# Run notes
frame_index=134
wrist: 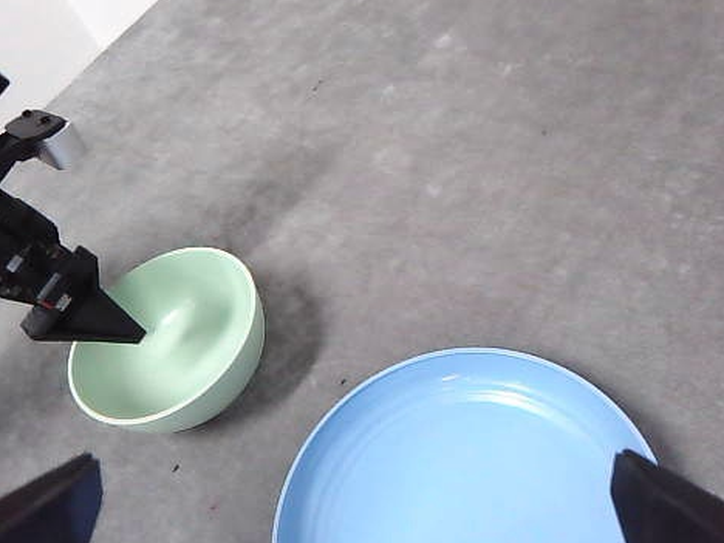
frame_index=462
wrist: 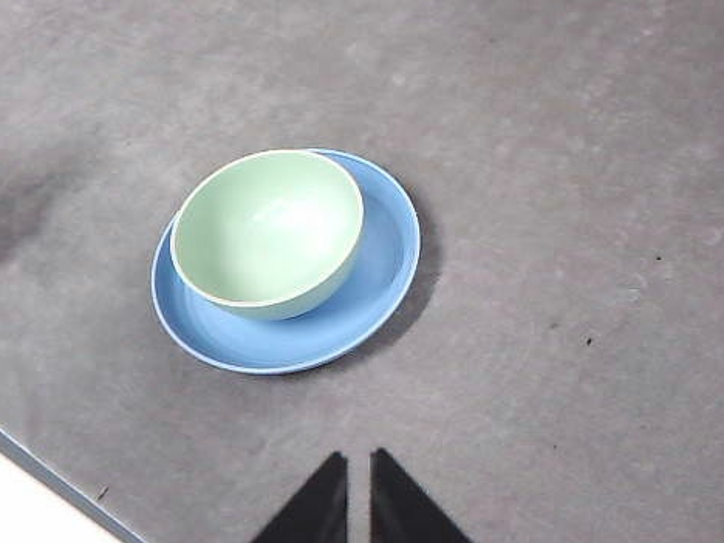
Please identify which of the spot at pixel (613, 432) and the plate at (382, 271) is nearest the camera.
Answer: the spot at pixel (613, 432)
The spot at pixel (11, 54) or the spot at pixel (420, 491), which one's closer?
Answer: the spot at pixel (420, 491)
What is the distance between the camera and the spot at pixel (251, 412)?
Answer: 463 millimeters
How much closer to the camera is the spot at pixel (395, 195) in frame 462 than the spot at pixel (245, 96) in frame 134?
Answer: 163 millimeters
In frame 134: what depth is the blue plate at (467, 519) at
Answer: 358 millimeters
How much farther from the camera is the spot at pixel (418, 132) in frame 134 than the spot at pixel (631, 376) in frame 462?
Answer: 134 millimeters
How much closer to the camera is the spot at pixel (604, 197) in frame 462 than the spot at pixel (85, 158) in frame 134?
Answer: 194 millimeters
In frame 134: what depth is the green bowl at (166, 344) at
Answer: 512 millimeters
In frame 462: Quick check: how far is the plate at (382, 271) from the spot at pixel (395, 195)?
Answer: 60 millimeters
